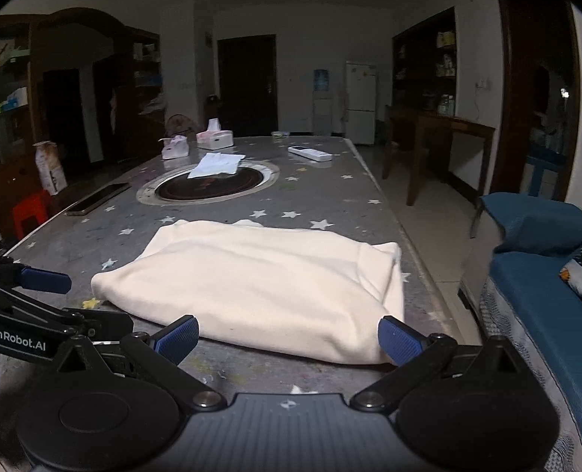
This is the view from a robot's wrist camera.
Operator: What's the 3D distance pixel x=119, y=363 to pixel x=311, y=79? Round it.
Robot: It's about 5.01 metres.
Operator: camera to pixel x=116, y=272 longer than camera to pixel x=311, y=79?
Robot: no
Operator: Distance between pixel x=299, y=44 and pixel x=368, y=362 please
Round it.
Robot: Roughly 5.09 metres.
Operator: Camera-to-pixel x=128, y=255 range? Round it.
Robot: Looks like 0.31 metres.
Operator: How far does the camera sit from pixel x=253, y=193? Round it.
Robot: I'd say 0.48 metres.
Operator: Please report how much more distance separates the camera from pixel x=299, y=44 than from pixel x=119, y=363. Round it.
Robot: Roughly 3.88 metres.
